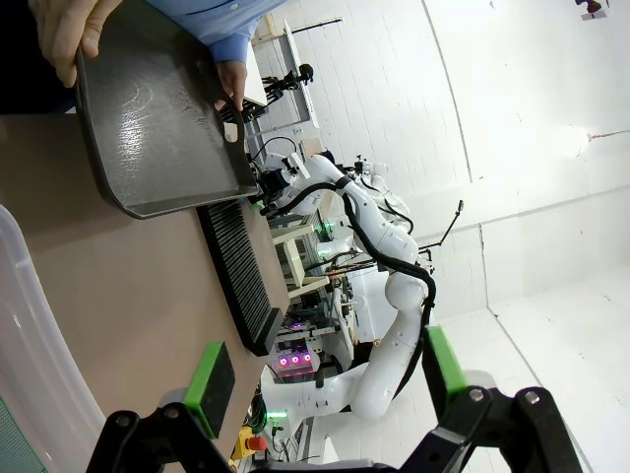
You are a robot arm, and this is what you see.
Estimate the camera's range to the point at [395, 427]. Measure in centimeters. About 335.1 cm
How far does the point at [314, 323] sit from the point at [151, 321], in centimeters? About 281.5 cm
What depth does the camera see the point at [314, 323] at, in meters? About 3.186 m
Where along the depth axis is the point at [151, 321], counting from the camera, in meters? About 0.452 m
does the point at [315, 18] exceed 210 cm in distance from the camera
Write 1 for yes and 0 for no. 1
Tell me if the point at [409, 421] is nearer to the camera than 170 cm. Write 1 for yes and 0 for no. 0
